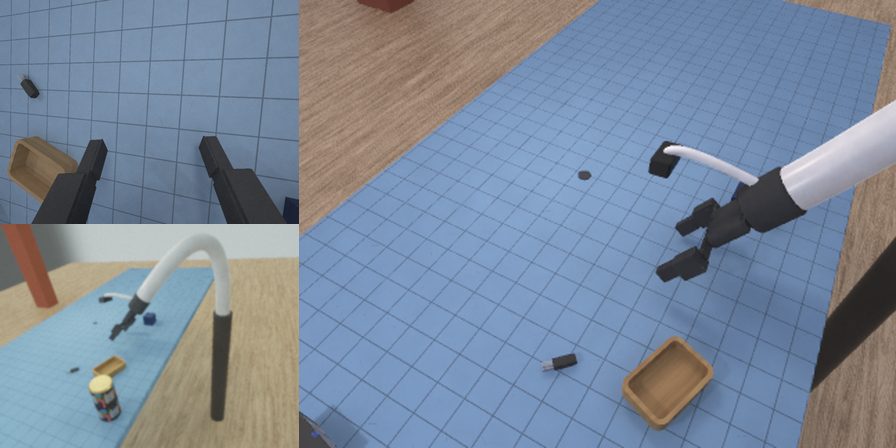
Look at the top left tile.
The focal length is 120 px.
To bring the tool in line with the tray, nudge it left.
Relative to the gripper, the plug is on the left.
